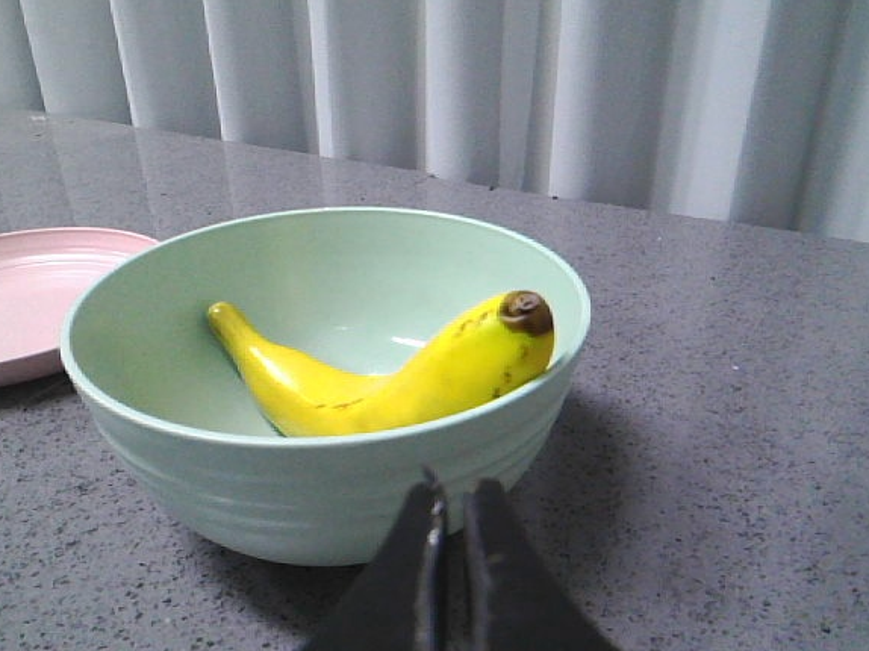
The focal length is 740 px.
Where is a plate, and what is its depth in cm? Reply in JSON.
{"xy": [20, 280], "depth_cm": 50.3}
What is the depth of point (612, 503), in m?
0.322
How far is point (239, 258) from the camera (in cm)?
35.7
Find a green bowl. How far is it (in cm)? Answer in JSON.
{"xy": [353, 286], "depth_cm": 37.5}
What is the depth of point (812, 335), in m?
0.457
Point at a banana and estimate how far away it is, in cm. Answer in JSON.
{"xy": [497, 347], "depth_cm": 22.7}
